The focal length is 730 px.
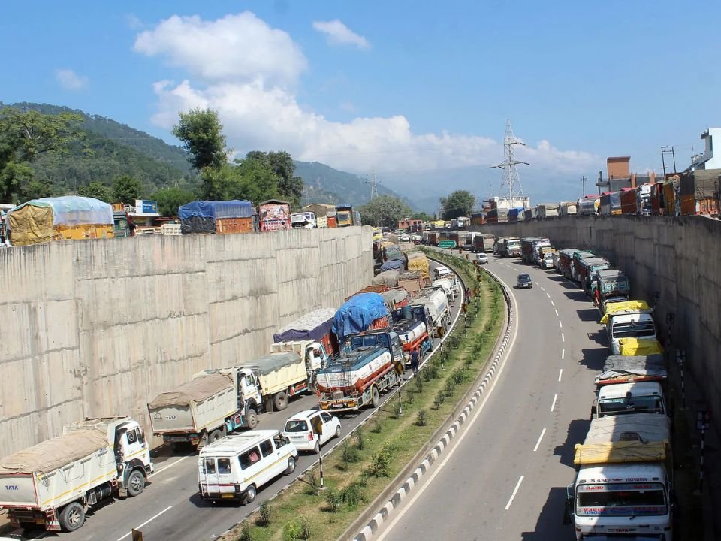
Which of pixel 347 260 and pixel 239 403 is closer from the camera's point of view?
pixel 239 403

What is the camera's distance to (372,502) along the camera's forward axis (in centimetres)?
1793

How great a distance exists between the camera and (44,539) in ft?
60.6

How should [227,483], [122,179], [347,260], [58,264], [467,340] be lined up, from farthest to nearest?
1. [122,179]
2. [347,260]
3. [467,340]
4. [58,264]
5. [227,483]

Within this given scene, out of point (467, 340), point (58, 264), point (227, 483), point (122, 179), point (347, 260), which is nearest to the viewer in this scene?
point (227, 483)

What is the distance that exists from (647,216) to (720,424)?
24982 mm

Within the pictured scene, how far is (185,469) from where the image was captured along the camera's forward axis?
23.5 m

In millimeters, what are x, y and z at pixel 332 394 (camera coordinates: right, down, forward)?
(-1045, 4669, 27435)

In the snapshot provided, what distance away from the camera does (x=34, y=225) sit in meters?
28.2

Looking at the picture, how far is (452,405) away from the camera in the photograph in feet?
88.3

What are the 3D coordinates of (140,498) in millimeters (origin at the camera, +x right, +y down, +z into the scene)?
(-6200, 6432, 20926)

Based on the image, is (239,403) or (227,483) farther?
(239,403)

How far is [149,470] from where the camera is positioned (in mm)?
22535

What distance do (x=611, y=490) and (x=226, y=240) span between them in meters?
24.4

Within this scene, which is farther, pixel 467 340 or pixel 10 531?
pixel 467 340

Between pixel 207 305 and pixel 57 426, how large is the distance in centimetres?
1010

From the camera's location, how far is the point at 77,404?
24037 millimetres

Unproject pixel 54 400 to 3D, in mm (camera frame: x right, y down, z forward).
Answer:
(-9418, 4022, 23039)

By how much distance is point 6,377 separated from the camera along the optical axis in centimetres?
2140

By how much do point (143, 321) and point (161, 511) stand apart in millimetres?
9807

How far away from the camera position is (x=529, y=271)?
7393 centimetres

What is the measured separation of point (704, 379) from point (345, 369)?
12.6 m

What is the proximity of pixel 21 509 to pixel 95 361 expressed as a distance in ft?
24.2
